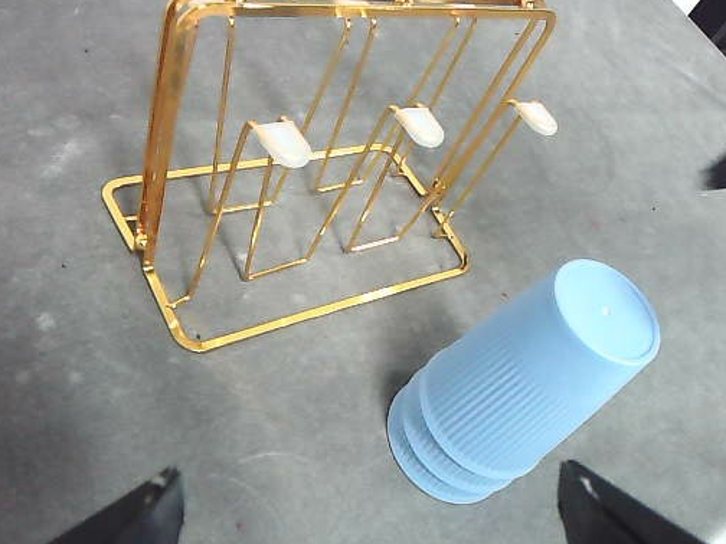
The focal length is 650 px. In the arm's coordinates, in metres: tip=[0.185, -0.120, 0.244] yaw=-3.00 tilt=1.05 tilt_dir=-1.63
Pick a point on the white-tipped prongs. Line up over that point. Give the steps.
White-tipped prongs: at (284, 140)
Spot straight below the gripper: below the picture
Offset right in the picture ≈ -0.018 m
Offset up in the picture ≈ 0.176 m
Picture right, in the arm's axes = (cos(yaw), sin(yaw)) = (cos(-3.00), sin(-3.00)) = (-0.990, -0.141)
Picture up, in the arm's axes = (-sin(yaw), cos(yaw)) = (0.141, -0.990)
Move = offset right × picture right + offset up × picture up = -0.018 × (-0.990, -0.141) + 0.176 × (0.141, -0.990) = (0.043, -0.172) m
Goal = tip + move = (0.185, -0.120) + (0.043, -0.172) = (0.228, -0.292) m
Distance to move = √(0.043² + (-0.172)²) = 0.177 m
Lined up before moving (within 0.02 m)? 0.177 ≥ 0.02, so no
